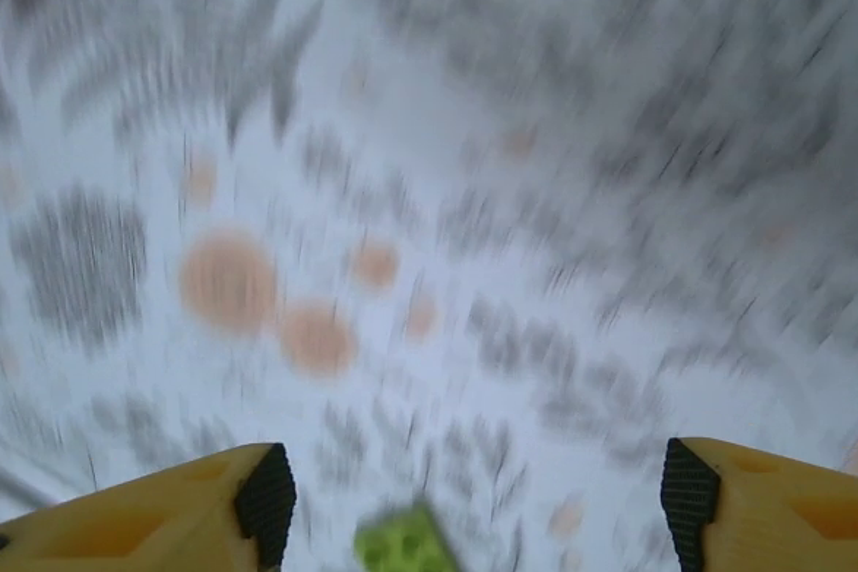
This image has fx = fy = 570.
- Estimate the left/right move needed to align the gripper with the green lego @ [408, 559]. Report lengths in inches. Leave out the unit. Count right as positive.
= -1.0
- The green lego @ [408, 559]: does the gripper go up or down in its camera picture to point straight at it?
= down
- How far must I push the gripper forward so the fingertips line up with the green lego @ [408, 559]? Report lengths in inches. Leave out the unit.
= 3.2
